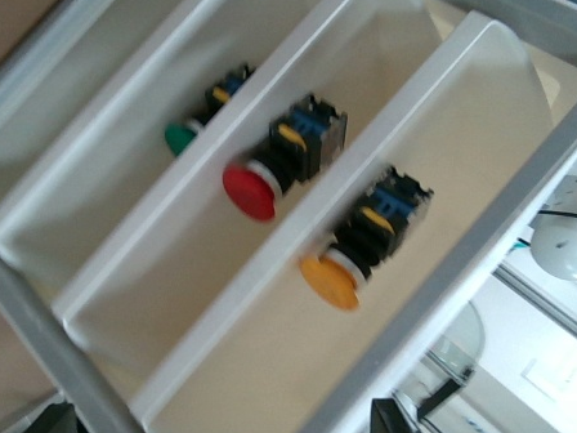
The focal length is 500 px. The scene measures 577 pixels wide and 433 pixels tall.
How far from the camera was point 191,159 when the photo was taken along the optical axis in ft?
0.819

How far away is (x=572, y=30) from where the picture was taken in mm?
220

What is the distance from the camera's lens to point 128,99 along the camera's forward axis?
282 mm

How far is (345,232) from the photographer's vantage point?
0.851 feet

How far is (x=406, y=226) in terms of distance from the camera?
0.850 ft

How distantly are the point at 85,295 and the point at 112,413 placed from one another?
0.196 ft

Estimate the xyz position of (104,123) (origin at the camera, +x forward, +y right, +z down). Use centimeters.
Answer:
(27.9, -10.5, -5.3)

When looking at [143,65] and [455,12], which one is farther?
[143,65]

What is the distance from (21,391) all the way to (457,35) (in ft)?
1.894

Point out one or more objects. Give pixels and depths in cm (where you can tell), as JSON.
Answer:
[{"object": "outer drawer", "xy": [267, 411]}, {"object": "orange button", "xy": [335, 276], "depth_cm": 25.5}]

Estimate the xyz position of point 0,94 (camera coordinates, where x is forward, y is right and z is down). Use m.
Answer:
(0.303, -0.181, -0.077)

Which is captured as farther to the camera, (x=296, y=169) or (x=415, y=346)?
(x=296, y=169)

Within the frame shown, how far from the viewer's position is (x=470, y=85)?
266 millimetres

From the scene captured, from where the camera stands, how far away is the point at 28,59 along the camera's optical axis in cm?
30.4

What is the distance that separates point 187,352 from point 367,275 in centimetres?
9.9

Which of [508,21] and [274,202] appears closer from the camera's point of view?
[508,21]

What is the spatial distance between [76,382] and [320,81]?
0.666ft

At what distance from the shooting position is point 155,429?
0.734ft
